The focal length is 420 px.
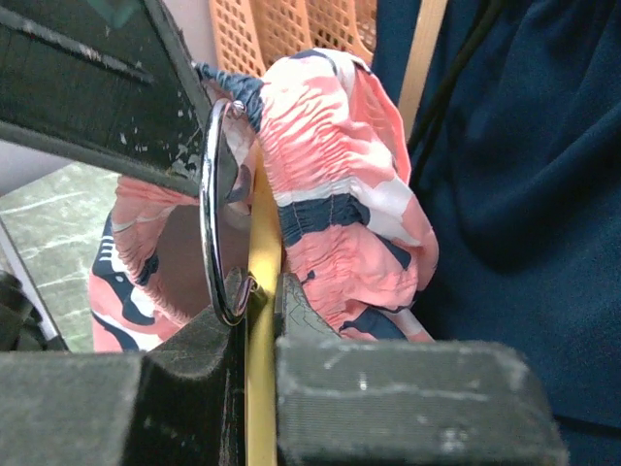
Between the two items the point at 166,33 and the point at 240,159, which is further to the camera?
the point at 240,159

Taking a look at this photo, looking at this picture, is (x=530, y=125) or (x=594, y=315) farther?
(x=530, y=125)

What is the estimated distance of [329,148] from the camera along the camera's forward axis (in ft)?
0.411

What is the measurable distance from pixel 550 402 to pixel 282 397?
185mm

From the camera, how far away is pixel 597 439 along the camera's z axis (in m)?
0.166

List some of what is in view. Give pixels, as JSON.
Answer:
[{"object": "silver hook", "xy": [208, 214]}, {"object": "hanger", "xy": [264, 262]}]

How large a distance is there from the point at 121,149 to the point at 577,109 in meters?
0.178

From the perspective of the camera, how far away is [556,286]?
18.3cm

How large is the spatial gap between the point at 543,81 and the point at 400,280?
13.0cm

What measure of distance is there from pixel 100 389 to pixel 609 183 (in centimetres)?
18.6

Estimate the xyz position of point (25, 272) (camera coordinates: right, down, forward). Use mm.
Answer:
(-331, 46, 468)

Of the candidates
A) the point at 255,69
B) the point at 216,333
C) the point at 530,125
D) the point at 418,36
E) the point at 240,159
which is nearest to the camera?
the point at 216,333

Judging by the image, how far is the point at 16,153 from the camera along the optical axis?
1.792ft

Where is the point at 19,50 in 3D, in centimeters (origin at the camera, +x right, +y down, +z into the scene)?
(-6.2, -3.9, 8.5)

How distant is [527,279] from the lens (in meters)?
0.213

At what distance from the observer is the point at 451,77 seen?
0.807ft

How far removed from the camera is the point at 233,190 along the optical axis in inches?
4.80

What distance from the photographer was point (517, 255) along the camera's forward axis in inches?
8.91
